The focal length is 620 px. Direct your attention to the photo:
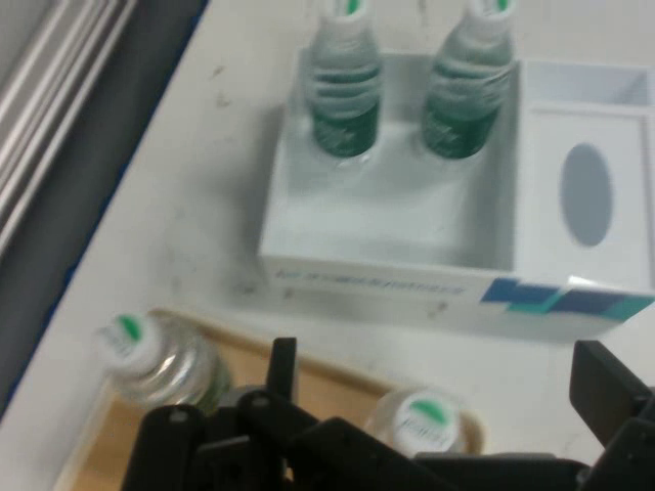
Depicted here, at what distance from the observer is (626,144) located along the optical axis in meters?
0.502

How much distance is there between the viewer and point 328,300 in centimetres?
53.5

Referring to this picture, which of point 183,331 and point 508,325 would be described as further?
point 508,325

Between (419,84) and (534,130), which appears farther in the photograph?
(419,84)

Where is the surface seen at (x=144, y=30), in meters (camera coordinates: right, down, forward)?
(-0.244, -0.287, 0.832)

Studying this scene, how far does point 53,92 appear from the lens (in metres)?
0.666

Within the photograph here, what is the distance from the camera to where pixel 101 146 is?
2.594ft

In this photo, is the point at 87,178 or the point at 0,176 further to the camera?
the point at 87,178

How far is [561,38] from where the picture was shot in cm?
63.2

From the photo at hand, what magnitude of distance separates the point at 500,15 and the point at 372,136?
0.504ft

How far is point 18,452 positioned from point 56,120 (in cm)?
35.3

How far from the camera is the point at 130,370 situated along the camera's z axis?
1.065ft

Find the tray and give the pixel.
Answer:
[339,384]

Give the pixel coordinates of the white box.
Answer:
[388,256]

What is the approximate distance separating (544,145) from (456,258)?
0.387 ft

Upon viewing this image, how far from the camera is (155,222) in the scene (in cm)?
57.0

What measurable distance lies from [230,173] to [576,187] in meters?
0.304

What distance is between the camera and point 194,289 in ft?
1.784

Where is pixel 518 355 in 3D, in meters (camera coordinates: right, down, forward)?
(0.156, 0.091, 0.512)
